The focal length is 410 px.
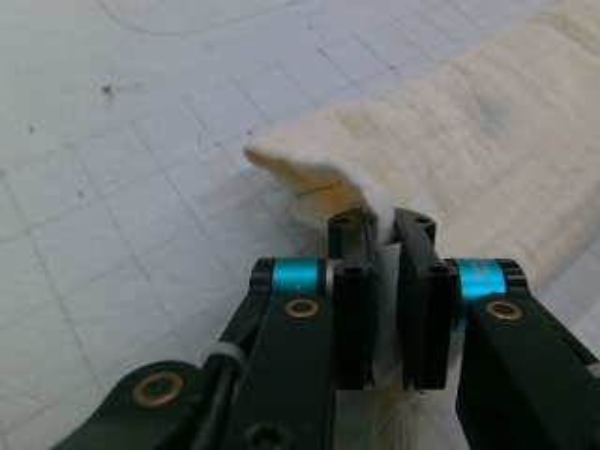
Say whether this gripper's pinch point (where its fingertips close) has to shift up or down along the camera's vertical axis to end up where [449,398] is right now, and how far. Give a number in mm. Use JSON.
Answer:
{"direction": "down", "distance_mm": 30}

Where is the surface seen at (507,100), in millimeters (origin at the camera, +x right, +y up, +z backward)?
(86, 52, -161)

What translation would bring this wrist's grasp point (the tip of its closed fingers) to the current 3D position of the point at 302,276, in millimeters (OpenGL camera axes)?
(-20, -3, 28)

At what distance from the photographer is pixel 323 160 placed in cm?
10.6

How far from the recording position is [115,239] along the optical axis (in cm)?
12.2

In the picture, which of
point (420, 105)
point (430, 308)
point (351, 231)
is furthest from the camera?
point (420, 105)

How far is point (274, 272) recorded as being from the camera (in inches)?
3.38

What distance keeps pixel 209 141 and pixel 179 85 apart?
3.0 cm

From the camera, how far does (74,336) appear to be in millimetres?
107

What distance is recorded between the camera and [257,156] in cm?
12.1

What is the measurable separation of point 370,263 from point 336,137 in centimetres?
5.4

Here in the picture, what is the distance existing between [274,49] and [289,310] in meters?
0.130

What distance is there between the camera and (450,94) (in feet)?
0.525

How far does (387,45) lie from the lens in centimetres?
17.4

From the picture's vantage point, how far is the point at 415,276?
7.8 centimetres

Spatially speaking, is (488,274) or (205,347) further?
(205,347)

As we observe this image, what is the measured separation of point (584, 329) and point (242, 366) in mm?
105

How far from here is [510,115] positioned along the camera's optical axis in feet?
0.514

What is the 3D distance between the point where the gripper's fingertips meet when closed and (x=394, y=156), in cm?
3.6

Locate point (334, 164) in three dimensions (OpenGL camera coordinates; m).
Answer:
(0.009, 0.016, -0.105)

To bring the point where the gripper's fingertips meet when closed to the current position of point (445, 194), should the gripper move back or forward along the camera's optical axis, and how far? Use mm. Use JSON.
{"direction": "forward", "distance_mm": 22}

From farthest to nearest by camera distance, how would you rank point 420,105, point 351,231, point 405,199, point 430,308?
point 420,105 → point 405,199 → point 351,231 → point 430,308

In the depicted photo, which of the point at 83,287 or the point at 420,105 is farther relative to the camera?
the point at 420,105

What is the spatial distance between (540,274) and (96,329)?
12.8 cm

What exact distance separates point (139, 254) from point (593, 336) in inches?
5.27

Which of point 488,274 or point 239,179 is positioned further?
point 239,179

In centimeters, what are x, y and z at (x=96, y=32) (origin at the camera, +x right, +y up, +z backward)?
(-7.9, 7.5, -16.6)
